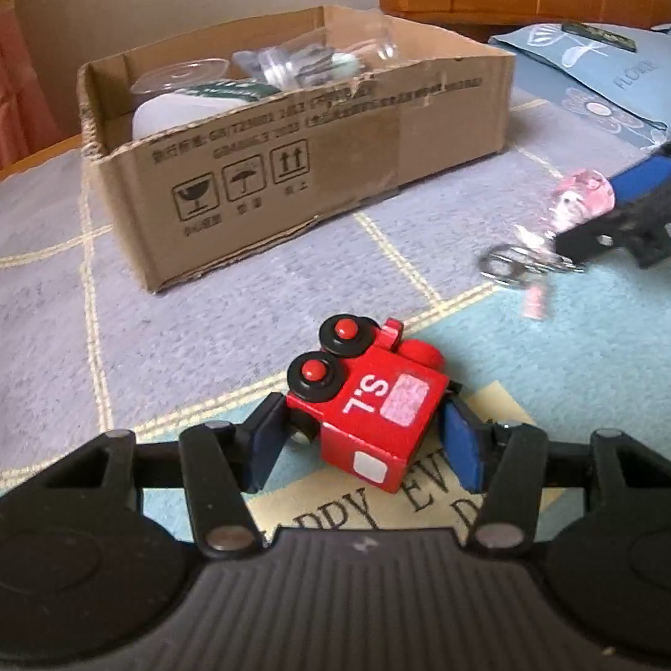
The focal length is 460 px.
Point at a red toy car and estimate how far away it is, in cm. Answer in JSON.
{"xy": [371, 391], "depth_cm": 13.3}
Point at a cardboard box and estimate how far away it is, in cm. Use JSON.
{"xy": [201, 196], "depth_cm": 18.3}
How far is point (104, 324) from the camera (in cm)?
18.6
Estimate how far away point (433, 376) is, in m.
0.14
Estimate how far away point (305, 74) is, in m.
0.29
